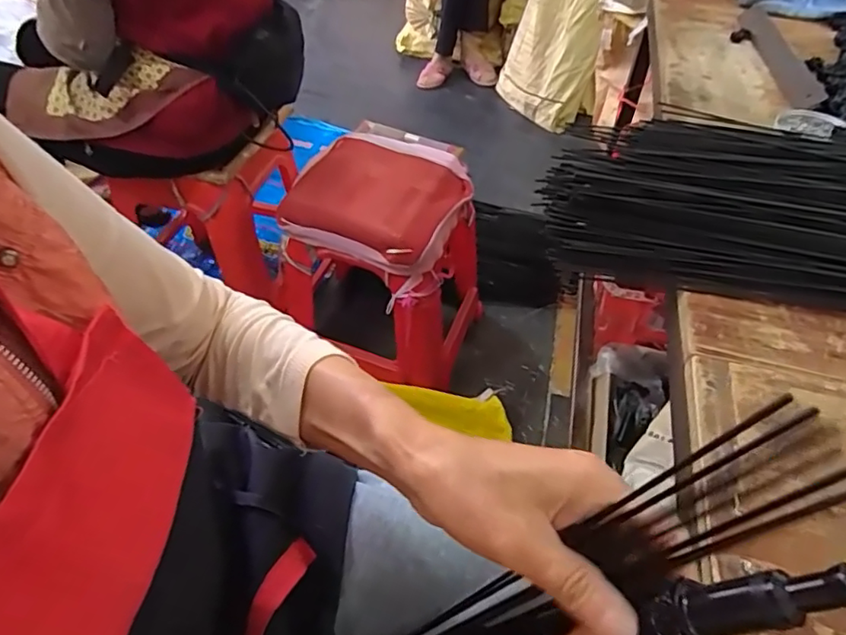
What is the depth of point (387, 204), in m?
1.050
